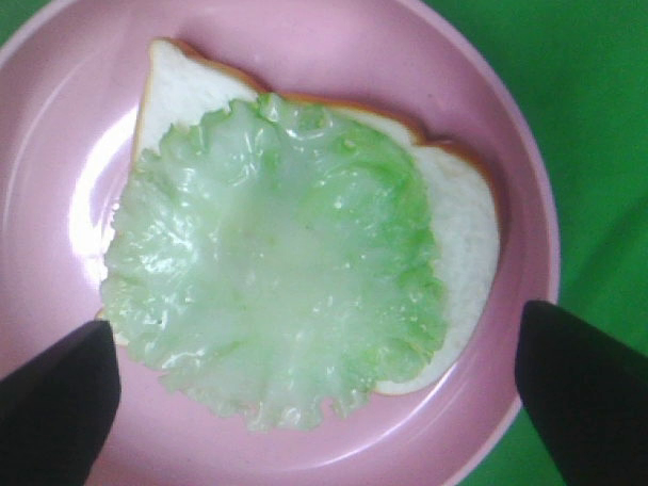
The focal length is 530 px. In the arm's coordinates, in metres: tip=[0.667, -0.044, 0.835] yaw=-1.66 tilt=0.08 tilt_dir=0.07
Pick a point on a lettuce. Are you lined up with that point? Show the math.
Lettuce: at (275, 272)
Where the gripper would land: (306, 255)
Error right in the image ~ -0.010 m
Error up in the image ~ -0.007 m
Image right, in the arm's axes = (cos(yaw), sin(yaw)) = (cos(-1.66), sin(-1.66)) = (-0.089, -0.996)
Image up, in the arm's axes = (-sin(yaw), cos(yaw)) = (0.996, -0.089)
Move = error right * image right + error up * image up = -0.010 * (-0.089, -0.996) + (-0.007) * (0.996, -0.089) = (-0.006, 0.011) m
New position = tip + move = (0.667, -0.044) + (-0.006, 0.011) = (0.661, -0.033) m
Length of the move = sqrt((-0.006)**2 + 0.011**2) = 0.013 m
Lined up (within 0.02 m)? 0.013 < 0.02, so yes
